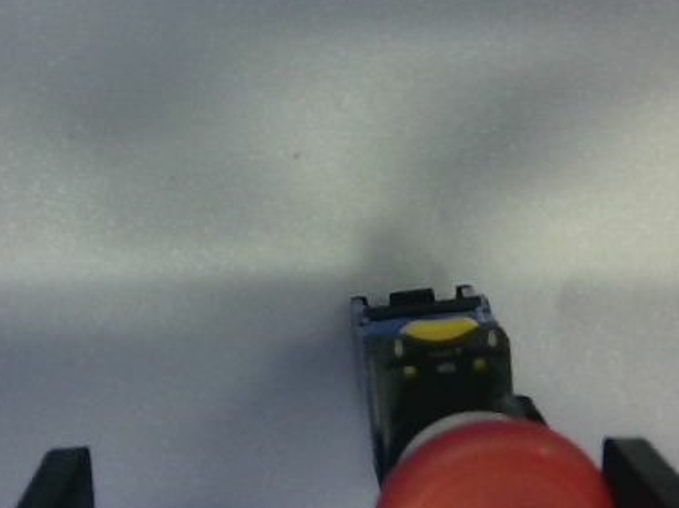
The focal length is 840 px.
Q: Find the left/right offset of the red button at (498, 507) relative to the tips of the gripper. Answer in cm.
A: It comes to 2.5 cm right.
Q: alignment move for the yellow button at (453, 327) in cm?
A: Roughly 2.6 cm right and 1.9 cm up.
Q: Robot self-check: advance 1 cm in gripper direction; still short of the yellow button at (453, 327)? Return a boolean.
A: True
